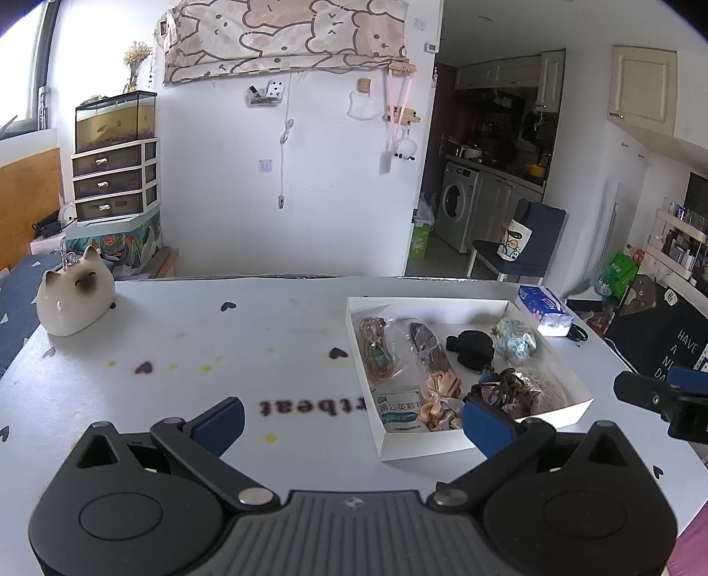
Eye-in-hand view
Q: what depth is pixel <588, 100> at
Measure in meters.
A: Pixel <588, 100> lies at roughly 1.254 m from the camera.
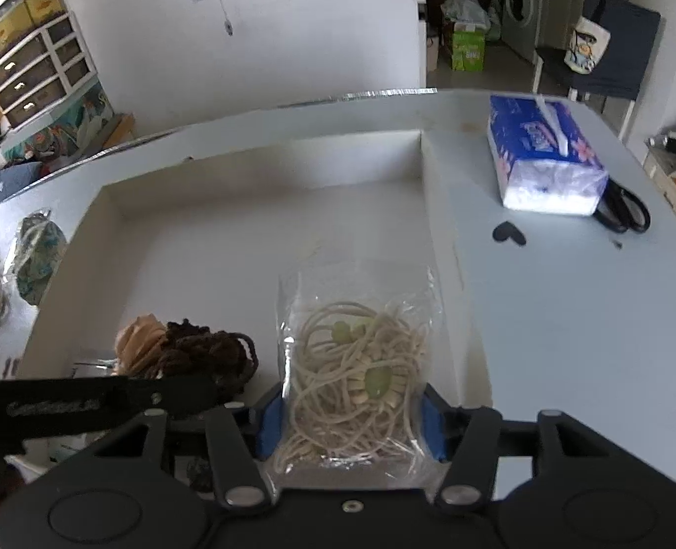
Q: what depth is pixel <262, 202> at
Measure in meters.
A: Pixel <262, 202> lies at roughly 0.328 m from the camera.
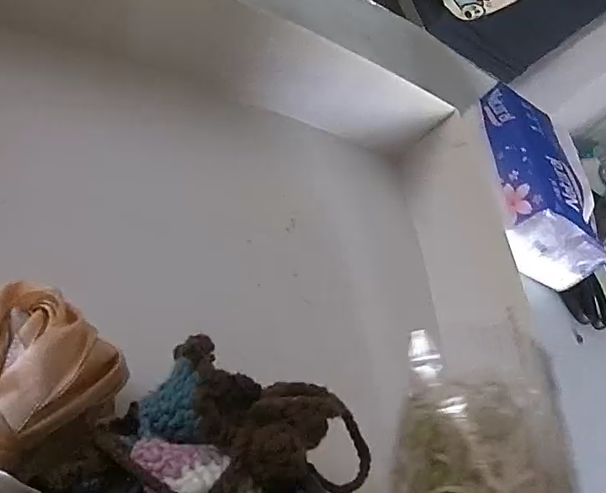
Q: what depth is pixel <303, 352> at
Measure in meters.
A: Pixel <303, 352> lies at roughly 0.249 m from the camera.
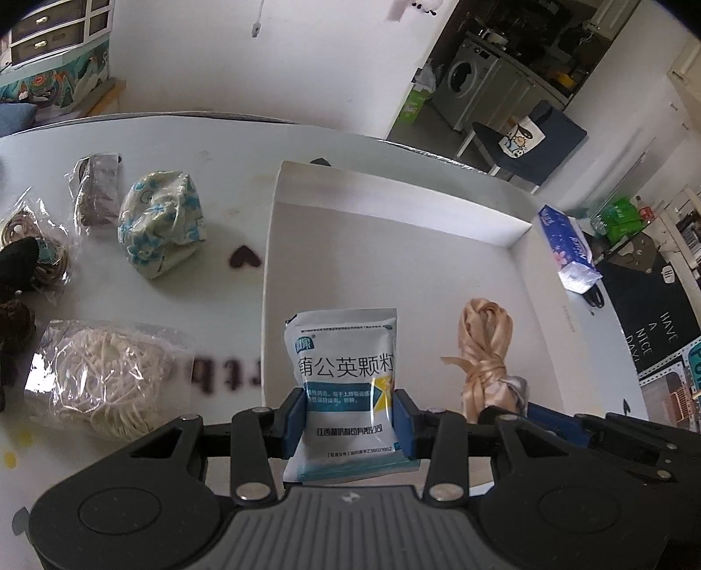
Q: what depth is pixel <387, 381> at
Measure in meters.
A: Pixel <387, 381> lies at roughly 0.150 m from the camera.
